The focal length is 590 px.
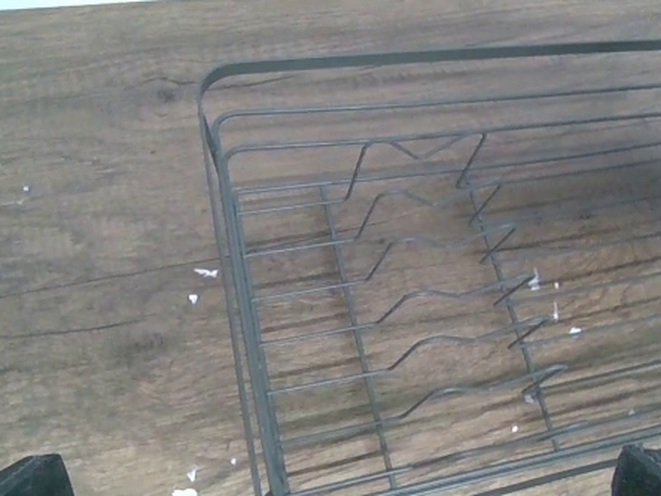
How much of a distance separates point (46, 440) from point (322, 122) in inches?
11.22

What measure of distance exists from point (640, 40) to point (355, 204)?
0.334m

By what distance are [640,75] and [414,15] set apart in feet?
0.693

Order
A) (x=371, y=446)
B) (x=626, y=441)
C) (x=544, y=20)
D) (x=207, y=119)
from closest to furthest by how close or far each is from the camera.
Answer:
(x=371, y=446)
(x=626, y=441)
(x=207, y=119)
(x=544, y=20)

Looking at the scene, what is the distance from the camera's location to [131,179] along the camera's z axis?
40.6 centimetres

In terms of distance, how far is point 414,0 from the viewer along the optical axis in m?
0.516

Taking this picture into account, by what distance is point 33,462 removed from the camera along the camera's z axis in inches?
3.38

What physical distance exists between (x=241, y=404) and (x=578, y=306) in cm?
24.9

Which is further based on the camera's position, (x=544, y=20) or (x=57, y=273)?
(x=544, y=20)

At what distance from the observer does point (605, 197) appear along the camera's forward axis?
1.516ft

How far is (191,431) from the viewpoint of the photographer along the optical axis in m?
0.346

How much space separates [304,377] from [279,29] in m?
0.284

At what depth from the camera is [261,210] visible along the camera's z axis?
0.410 metres

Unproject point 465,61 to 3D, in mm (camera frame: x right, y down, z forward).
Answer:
(114, -157, 497)

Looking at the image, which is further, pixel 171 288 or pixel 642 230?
pixel 642 230

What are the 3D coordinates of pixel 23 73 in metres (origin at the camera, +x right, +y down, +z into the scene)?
(-0.222, -0.126, 0.427)

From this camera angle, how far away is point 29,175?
396mm

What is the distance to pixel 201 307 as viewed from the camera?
377mm

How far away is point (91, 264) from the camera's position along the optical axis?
0.378m

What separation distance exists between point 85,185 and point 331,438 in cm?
23.5

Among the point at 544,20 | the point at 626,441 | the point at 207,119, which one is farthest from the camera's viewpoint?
the point at 544,20

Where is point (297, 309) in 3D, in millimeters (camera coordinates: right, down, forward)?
(-22, 41, 387)

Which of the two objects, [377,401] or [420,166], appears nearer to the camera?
[377,401]
